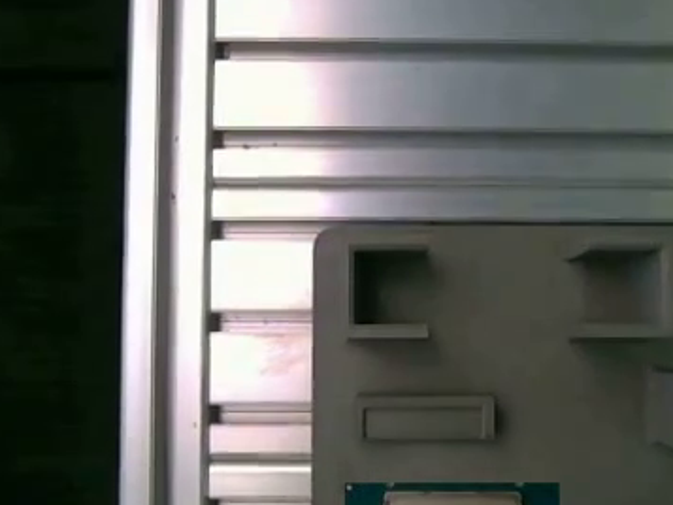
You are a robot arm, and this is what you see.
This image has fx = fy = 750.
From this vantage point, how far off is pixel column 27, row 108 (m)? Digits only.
1.235
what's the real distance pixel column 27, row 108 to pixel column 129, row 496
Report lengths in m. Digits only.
1.047
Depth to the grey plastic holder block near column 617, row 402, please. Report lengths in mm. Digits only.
306
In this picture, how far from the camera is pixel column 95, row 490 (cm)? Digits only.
116.8
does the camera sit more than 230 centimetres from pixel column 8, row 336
No
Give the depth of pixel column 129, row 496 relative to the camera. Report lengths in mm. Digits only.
323
